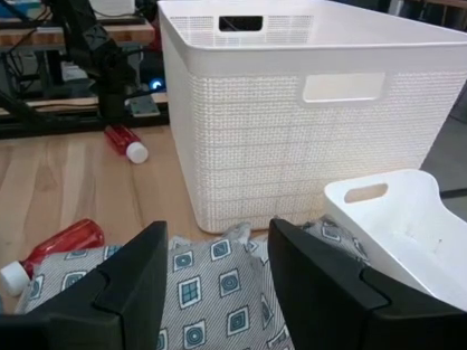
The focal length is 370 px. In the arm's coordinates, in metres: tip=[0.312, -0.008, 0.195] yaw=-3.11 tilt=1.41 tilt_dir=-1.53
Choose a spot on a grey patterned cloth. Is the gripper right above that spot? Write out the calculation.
Grey patterned cloth: at (216, 304)
Going straight down, the gripper lands: below the picture
Error right in the picture ~ 0.002 m
Error up in the picture ~ 0.096 m
Picture right, in the arm's axes = (cos(yaw), sin(yaw)) = (cos(-3.11), sin(-3.11)) = (-1.000, -0.032)
Picture up, in the arm's axes = (-sin(yaw), cos(yaw)) = (0.032, -1.000)
Move = error right * picture right + error up * picture up = 0.002 * (-1.000, -0.032) + 0.096 * (0.032, -1.000) = (0.001, -0.096) m
Target = tip + move = (0.312, -0.008) + (0.001, -0.096) = (0.313, -0.104) m
Length of the move = sqrt(0.001**2 + (-0.096)**2) = 0.096 m
Lined up (within 0.02 m)? 0.096 >= 0.02, so no
